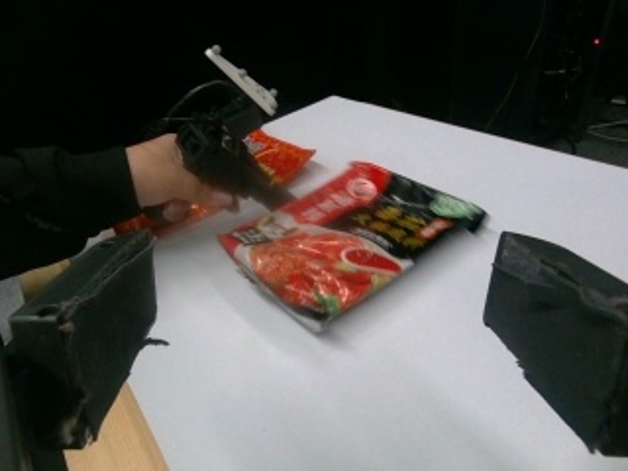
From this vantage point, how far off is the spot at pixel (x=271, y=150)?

0.574 m

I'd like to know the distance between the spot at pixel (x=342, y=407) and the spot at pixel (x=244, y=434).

0.064 m

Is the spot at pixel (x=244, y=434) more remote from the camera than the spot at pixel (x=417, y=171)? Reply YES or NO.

NO

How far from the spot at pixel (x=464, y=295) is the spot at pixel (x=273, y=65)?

1.262 m

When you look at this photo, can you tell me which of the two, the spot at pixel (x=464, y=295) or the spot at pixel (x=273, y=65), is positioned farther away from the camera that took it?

The spot at pixel (x=273, y=65)

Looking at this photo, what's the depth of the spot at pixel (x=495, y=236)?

0.394 m

